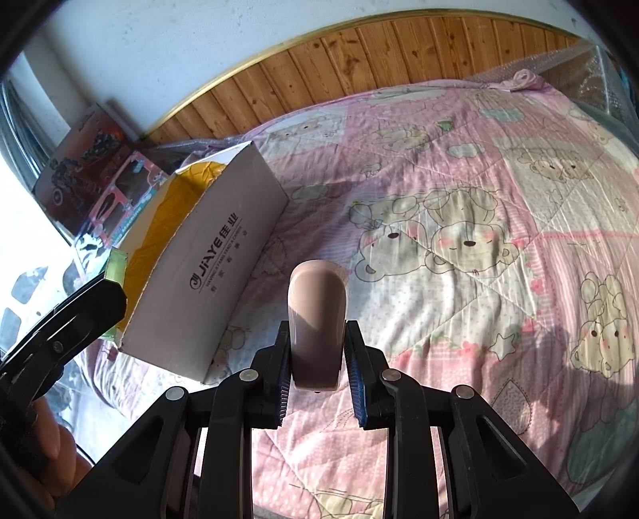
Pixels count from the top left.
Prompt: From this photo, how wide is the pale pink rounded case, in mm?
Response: about 22 mm

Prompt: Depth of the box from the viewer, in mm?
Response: about 285 mm

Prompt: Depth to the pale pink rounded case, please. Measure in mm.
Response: about 94 mm

